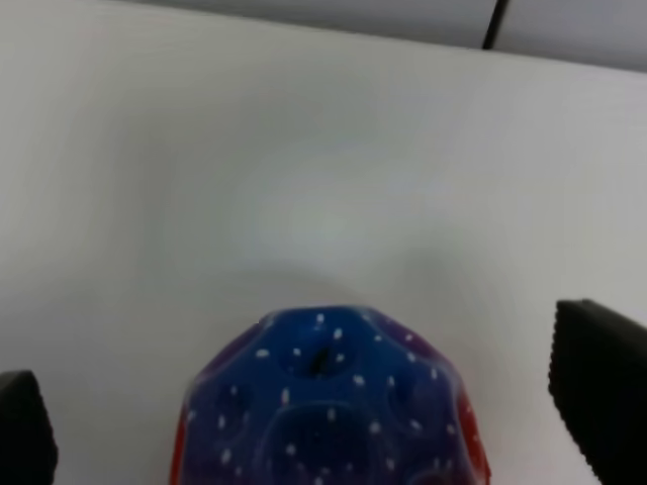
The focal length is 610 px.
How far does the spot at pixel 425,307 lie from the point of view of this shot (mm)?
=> 189 millimetres
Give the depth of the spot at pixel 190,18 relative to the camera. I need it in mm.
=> 224 millimetres
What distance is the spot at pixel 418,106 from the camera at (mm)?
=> 213 millimetres
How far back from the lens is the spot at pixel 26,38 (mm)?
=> 216 millimetres
